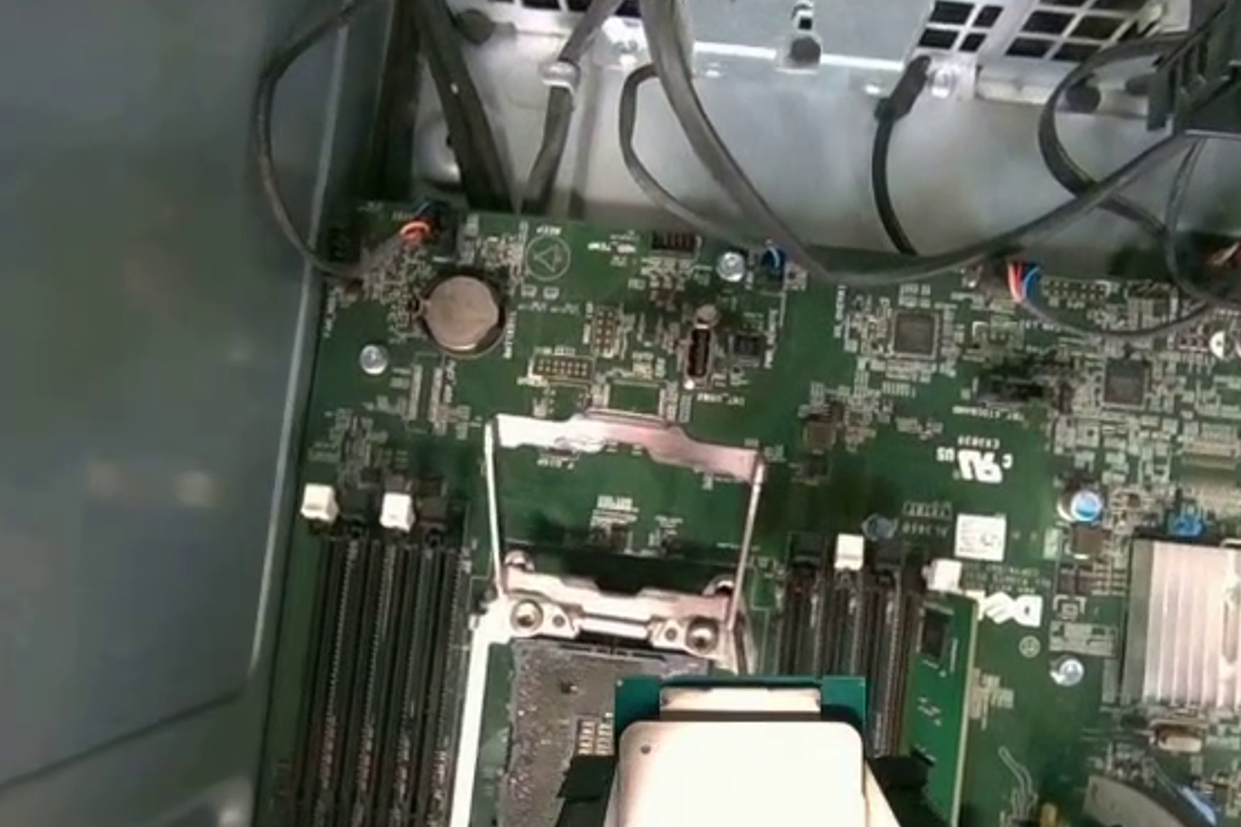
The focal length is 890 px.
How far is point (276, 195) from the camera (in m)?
0.210
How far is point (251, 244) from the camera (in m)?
0.210
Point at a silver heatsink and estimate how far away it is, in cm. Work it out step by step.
Pixel: (1219, 615)
Edge pixels: (1216, 709), (1229, 549)
Size in the image = √((1229 − 1216)² + (709 − 549)²) = 161 px
Actual size ≈ 4.1 cm
Depth = focal length × actual size ÷ size in the image = 890 × 4.1 ÷ 161 = 22.7 cm
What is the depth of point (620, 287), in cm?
24.4
